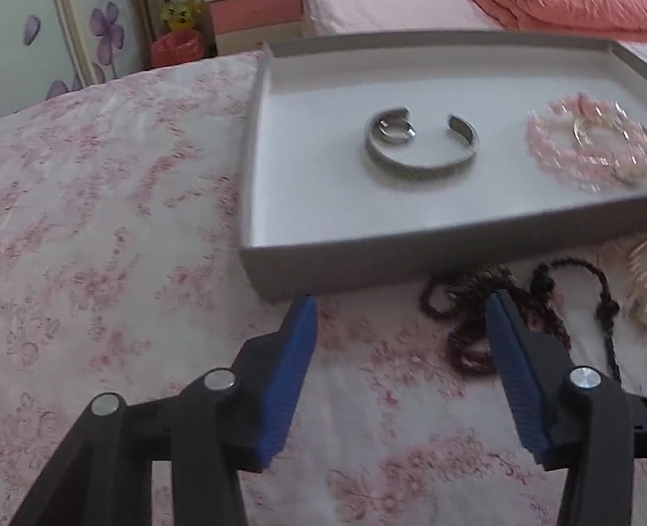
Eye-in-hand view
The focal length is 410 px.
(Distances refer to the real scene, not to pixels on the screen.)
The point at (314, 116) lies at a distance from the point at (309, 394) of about 18.3 cm.
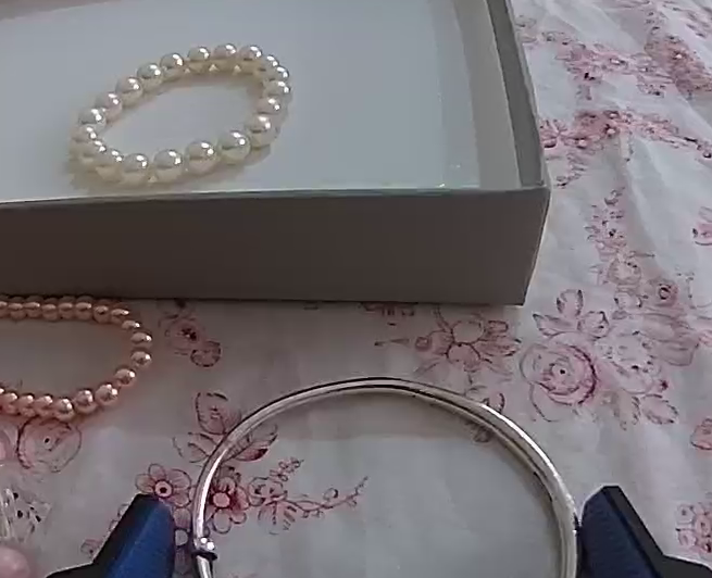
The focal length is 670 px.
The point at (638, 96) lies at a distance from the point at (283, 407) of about 16.2 cm.
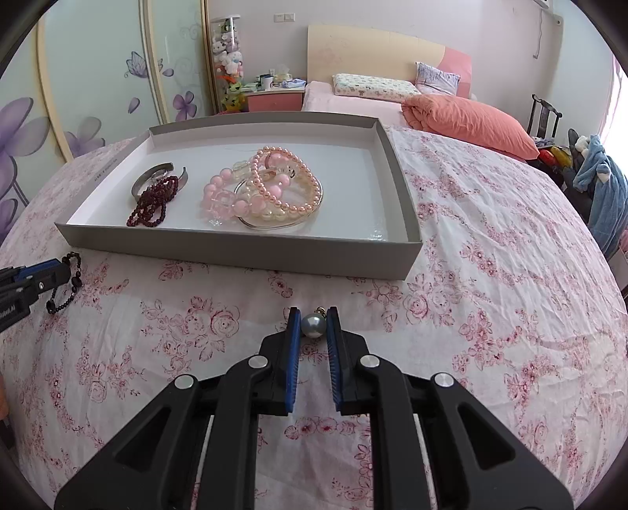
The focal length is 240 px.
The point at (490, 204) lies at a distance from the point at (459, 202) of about 4.8 cm.
